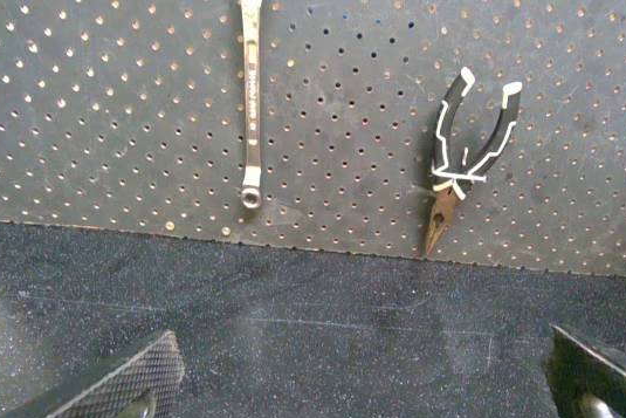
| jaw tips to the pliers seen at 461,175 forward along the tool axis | 223 millimetres |
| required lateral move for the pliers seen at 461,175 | right |
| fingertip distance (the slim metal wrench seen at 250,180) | 255 millimetres |
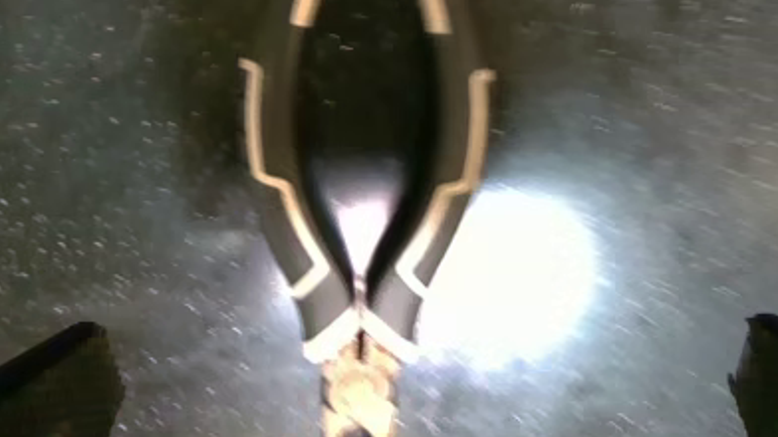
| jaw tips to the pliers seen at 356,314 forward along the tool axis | 45 millimetres |
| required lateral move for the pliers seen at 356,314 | left |
